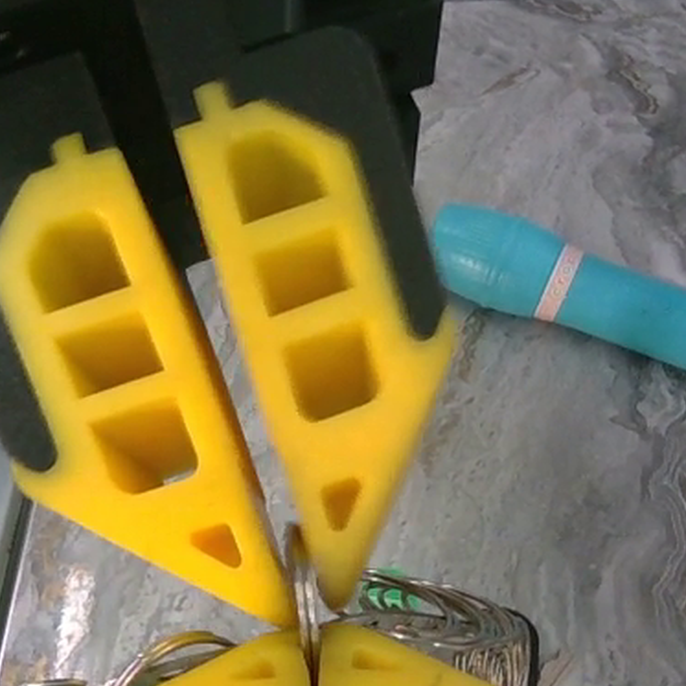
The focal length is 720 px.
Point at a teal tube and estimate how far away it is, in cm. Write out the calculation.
Position in the image: (510, 265)
Endpoints: (653, 358), (677, 286)
Apparent size = √((677 − 653)² + (358 − 286)²) = 76 px
Actual size ≈ 3.3 cm
Depth = focal length × actual size ÷ apparent size = 720 × 3.3 ÷ 76 = 31.3 cm
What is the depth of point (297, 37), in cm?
8.7
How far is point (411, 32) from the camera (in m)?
0.12
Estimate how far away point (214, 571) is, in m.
0.09
